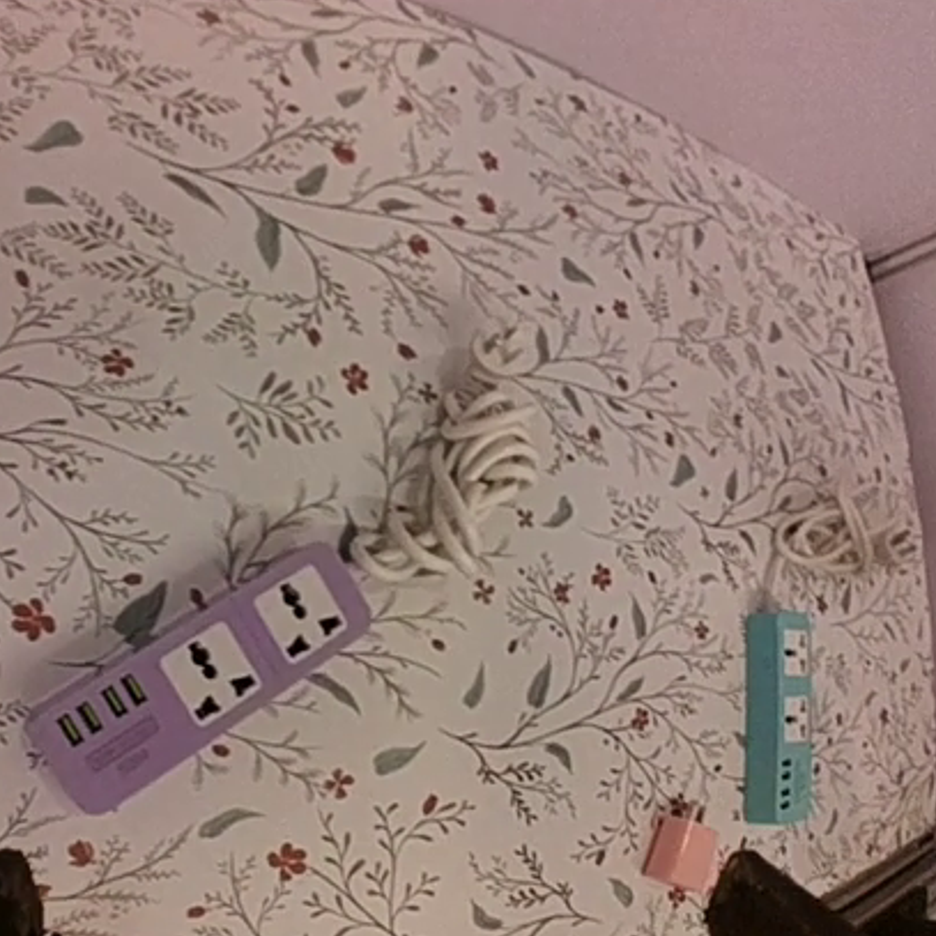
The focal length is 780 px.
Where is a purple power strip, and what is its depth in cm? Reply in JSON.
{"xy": [136, 718], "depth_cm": 30.1}
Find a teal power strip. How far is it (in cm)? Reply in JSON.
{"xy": [780, 748], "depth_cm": 49.2}
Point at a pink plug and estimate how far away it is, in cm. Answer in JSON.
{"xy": [684, 849], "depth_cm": 43.5}
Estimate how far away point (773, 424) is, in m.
0.611
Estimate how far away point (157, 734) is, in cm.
30.3
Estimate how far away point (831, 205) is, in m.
0.754
